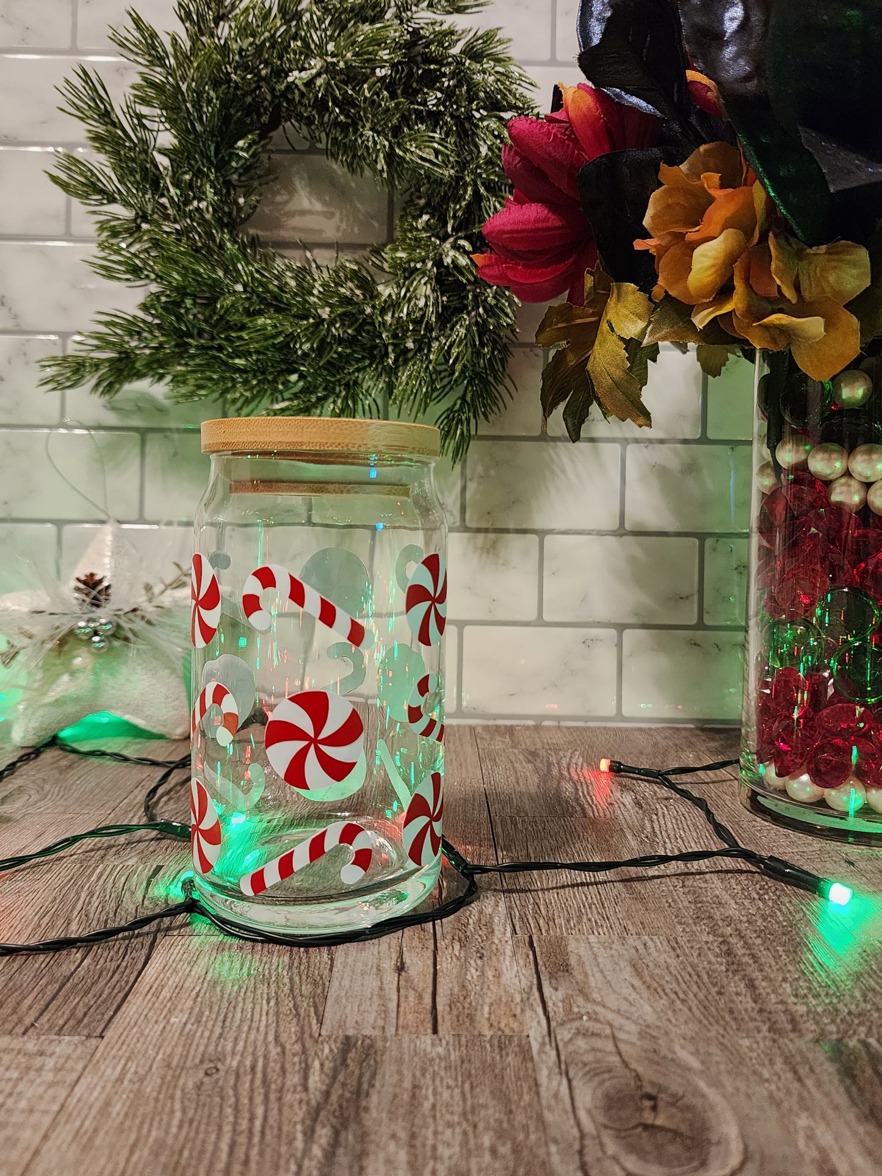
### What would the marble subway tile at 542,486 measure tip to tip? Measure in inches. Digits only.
3.1

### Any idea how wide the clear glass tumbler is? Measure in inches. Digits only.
2.9

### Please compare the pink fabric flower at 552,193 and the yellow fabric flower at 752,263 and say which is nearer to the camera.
yellow fabric flower

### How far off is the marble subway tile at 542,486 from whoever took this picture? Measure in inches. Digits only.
24.3

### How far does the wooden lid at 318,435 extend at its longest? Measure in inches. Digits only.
2.7

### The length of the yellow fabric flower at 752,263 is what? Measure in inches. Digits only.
3.2

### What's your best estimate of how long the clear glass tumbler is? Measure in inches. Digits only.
6.1

